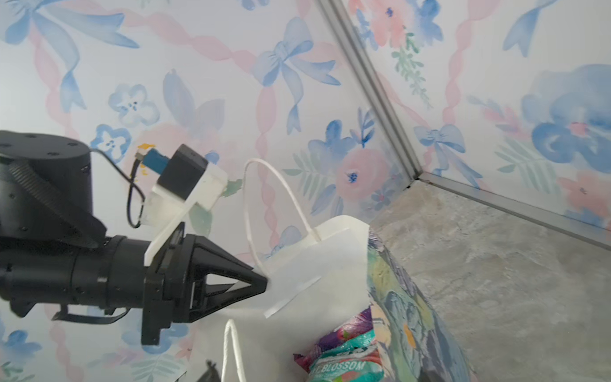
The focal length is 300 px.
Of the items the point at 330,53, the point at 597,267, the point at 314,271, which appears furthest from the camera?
the point at 330,53

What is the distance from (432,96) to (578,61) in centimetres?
24.4

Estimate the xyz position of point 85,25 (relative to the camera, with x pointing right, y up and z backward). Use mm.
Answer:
(-346, 244, -515)

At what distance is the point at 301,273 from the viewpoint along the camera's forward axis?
1.011 ft

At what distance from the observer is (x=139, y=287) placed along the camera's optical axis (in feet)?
0.816

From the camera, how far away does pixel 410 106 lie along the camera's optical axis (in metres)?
0.629

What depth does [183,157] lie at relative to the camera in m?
0.240

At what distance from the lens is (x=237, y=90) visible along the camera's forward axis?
0.613 meters

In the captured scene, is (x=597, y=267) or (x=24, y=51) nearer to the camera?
(x=597, y=267)

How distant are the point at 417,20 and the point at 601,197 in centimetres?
34.8

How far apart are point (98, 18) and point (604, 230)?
812 mm

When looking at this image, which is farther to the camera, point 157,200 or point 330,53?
point 330,53

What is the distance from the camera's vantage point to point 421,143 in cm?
68.2

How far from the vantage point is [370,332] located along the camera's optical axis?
0.310 meters

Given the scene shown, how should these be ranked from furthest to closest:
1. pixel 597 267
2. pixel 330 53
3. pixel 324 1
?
pixel 330 53 → pixel 324 1 → pixel 597 267

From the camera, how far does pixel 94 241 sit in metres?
0.242

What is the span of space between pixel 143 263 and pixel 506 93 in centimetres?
48.1

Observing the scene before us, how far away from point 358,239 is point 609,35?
298 millimetres

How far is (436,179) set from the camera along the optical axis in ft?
2.261

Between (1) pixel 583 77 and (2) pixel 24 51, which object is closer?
(1) pixel 583 77

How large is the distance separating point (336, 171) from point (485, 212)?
0.331m

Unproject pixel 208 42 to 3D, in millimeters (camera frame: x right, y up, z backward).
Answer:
(-176, 251, -580)

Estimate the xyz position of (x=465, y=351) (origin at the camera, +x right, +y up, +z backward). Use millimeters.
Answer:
(213, -200, -371)
